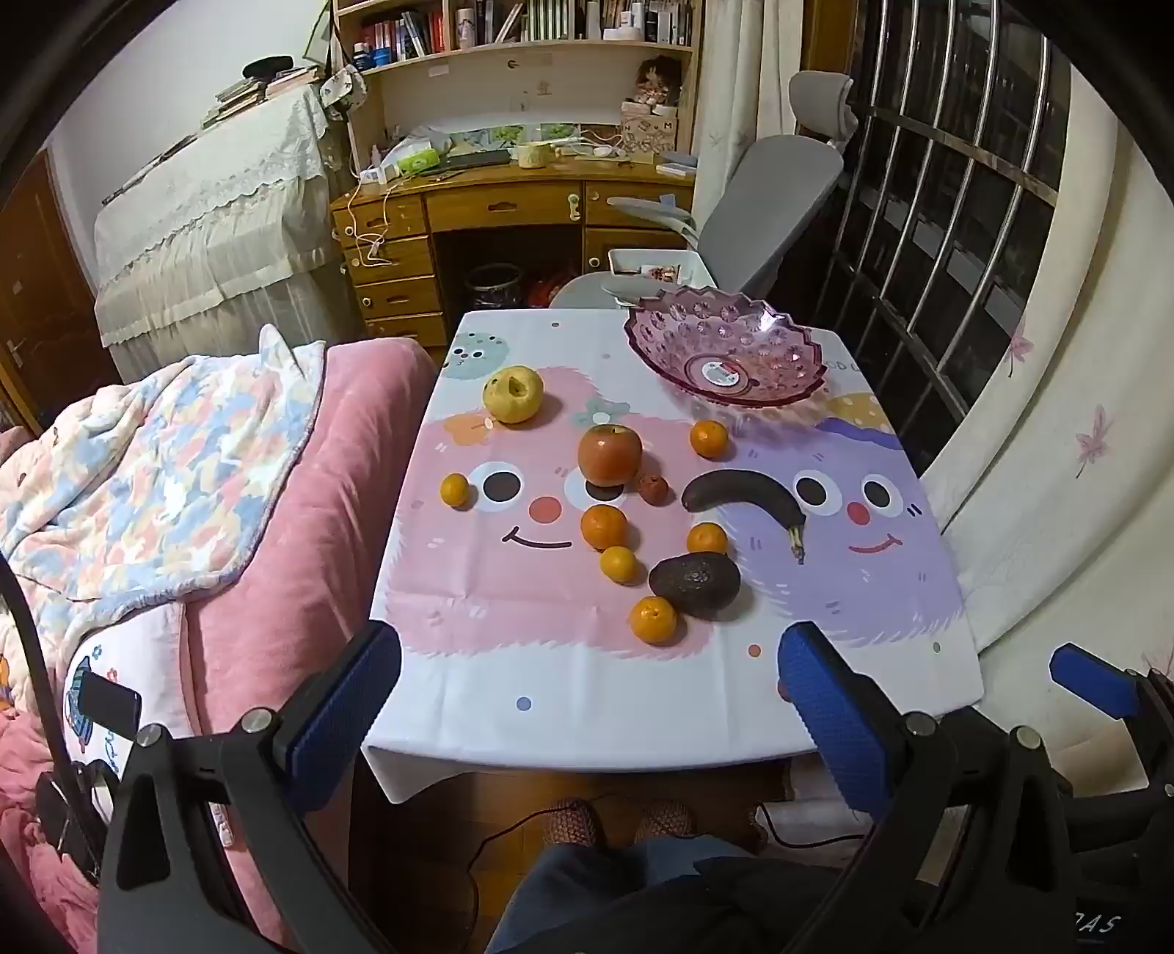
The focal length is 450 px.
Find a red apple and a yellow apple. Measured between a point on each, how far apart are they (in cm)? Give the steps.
Red apple: pixel (608, 456), depth ~ 45.1 cm
Yellow apple: pixel (513, 394), depth ~ 51.2 cm
Gap across the image ~ 13.2 cm
Depth gap = 51.2 - 45.1 = 6.1 cm
Straight-line distance = sqrt(gap across the image**2 + depth gap**2) = sqrt(13.2**2 + 6.1**2) = 14.5 cm
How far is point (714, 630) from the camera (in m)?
0.39
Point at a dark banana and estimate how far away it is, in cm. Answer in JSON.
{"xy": [745, 492], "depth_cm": 46.4}
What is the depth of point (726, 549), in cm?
41.9
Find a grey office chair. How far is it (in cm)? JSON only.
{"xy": [763, 213], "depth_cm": 73.8}
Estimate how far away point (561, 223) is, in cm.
119.5
